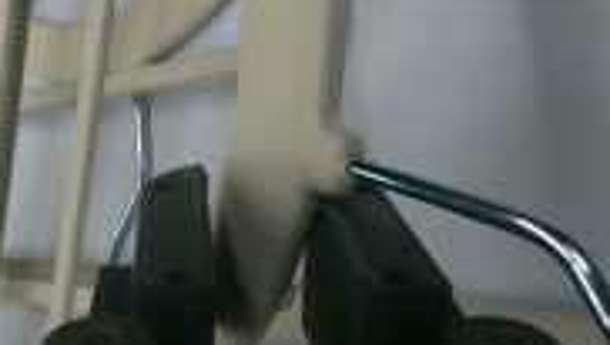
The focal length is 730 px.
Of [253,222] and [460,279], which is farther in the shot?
[460,279]

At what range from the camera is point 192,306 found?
75 millimetres

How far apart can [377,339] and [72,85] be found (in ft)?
0.542

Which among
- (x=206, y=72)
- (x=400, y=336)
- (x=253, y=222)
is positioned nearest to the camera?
(x=400, y=336)

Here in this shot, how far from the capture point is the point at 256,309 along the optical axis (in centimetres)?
9.6

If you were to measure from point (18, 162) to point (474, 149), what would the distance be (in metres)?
0.151

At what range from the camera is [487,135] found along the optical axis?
13.9cm

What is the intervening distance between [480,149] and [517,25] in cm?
2.3

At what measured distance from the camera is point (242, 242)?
0.316 feet

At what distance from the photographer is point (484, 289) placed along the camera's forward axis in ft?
0.445

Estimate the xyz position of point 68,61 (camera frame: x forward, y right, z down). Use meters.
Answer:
(0.215, -0.072, -0.034)

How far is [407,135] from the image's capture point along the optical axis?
0.149 metres

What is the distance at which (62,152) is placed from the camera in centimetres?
21.4

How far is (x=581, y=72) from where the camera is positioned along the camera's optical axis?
13.2 centimetres

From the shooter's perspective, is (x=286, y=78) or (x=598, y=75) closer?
(x=286, y=78)

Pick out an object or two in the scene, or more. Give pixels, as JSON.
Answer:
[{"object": "metal hook", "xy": [571, 259]}]

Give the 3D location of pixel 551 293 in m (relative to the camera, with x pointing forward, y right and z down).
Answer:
(0.129, 0.041, 0.020)
